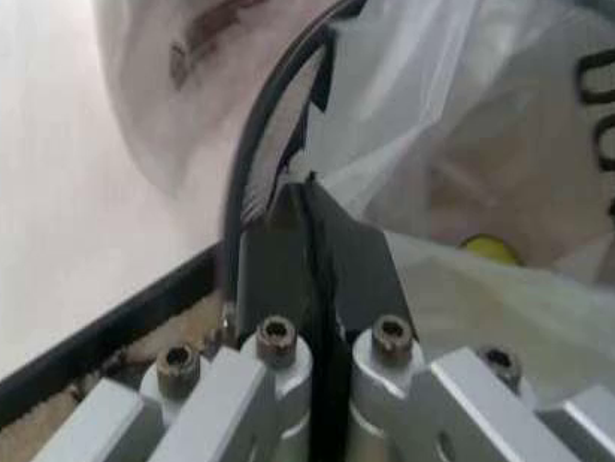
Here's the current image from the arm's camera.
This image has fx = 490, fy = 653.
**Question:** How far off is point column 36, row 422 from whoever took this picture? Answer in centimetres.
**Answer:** 49.8 centimetres

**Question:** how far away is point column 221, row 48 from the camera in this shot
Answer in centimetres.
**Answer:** 38.3 centimetres

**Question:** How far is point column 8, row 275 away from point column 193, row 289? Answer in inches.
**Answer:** 7.6 inches

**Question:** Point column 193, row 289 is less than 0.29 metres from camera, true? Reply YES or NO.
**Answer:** NO

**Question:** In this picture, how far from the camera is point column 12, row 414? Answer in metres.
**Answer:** 0.492 metres

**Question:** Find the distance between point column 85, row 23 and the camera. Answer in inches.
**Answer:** 13.0 inches

